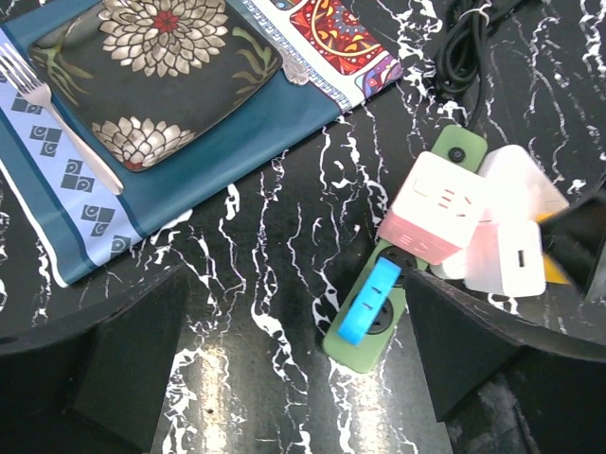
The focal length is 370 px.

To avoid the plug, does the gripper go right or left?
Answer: Left
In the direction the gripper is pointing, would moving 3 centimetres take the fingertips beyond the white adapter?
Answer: No
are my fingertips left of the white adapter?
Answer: Yes
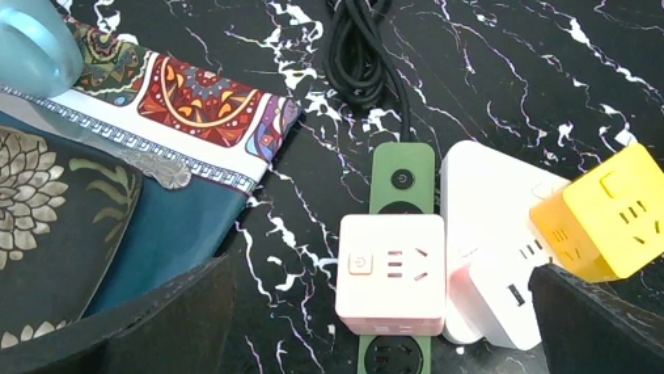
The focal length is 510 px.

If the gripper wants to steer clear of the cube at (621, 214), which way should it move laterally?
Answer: Left
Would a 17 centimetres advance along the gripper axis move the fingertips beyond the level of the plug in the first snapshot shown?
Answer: Yes
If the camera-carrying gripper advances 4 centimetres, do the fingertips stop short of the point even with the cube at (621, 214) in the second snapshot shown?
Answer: Yes
